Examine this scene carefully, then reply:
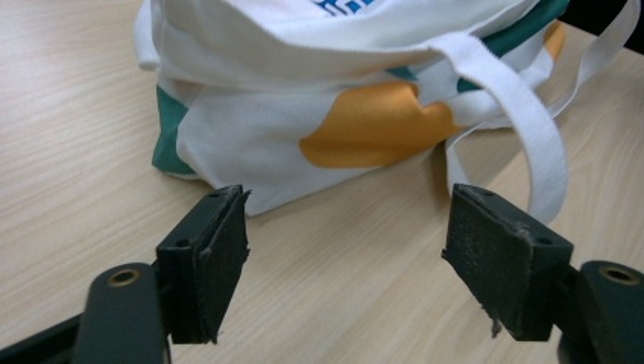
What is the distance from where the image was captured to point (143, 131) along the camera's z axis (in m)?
0.22

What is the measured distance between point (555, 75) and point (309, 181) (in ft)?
1.09

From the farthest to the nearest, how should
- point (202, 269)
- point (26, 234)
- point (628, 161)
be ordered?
point (628, 161), point (26, 234), point (202, 269)

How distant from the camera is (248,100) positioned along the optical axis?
0.15 metres

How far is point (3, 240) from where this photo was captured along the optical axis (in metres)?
0.16

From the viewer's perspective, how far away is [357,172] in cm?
20.5

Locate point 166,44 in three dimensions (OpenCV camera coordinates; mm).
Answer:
(-58, -52, 123)

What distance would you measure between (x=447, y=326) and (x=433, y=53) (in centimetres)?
13.3

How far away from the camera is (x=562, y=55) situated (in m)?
0.39

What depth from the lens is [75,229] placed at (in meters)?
0.17

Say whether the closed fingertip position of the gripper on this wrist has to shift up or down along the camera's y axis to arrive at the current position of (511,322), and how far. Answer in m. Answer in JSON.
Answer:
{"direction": "down", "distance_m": 0.024}

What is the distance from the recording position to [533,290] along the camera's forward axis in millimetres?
69

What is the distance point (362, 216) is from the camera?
0.659ft

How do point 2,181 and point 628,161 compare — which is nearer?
point 2,181

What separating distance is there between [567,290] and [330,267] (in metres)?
0.12

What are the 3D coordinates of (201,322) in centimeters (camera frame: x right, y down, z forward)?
(-2.6, 3.0, 7.0)

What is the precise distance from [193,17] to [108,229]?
0.12 meters

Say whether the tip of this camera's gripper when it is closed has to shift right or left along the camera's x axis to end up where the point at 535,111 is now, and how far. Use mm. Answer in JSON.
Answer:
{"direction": "right", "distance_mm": 77}

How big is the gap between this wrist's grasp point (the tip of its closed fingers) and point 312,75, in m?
0.06

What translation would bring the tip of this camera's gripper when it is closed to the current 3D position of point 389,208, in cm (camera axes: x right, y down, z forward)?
(3.3, 0.9, 9.4)

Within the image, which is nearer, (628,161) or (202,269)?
(202,269)

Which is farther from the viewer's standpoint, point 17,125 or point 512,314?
point 17,125

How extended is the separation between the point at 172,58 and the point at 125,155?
0.11 m

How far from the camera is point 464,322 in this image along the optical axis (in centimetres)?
16.6

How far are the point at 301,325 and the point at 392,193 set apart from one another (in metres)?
0.10

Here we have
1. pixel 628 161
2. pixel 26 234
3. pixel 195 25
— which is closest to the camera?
pixel 195 25

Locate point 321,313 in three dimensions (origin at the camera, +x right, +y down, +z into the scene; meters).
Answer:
(-0.001, 0.064, 0.160)
